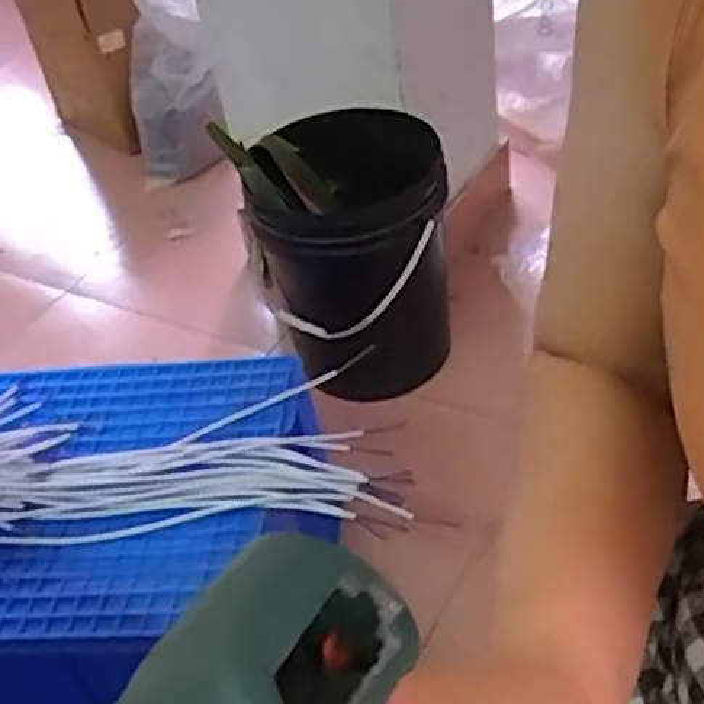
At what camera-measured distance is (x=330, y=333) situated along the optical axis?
1.30m

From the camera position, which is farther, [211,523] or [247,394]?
[247,394]

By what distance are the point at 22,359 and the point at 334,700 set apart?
1618mm

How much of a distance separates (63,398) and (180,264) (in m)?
0.80

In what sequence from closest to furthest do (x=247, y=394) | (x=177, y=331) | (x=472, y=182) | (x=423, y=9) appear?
1. (x=247, y=394)
2. (x=423, y=9)
3. (x=472, y=182)
4. (x=177, y=331)

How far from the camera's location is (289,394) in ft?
3.42

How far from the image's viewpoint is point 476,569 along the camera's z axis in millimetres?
1117

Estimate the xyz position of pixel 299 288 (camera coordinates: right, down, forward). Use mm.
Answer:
(-78, -96, 1315)

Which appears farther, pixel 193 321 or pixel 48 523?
pixel 193 321

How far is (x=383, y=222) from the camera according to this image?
119.6 centimetres

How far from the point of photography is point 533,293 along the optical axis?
152.9cm

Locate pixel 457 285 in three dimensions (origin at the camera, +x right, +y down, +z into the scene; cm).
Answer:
(20.7, -13.0, 169.4)

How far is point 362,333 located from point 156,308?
2.333 ft

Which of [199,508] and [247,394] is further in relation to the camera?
[247,394]

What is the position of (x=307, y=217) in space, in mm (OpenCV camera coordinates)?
(-63, -189, 1224)

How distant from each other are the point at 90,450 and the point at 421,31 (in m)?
0.80

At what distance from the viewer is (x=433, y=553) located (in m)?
1.14

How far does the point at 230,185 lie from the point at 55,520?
1.17 meters

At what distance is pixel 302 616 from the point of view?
0.541ft

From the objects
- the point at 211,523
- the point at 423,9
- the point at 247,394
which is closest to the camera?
the point at 211,523

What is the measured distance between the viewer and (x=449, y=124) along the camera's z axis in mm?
1488

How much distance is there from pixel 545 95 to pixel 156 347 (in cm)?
101.8

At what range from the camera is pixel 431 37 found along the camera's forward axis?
1.37 metres
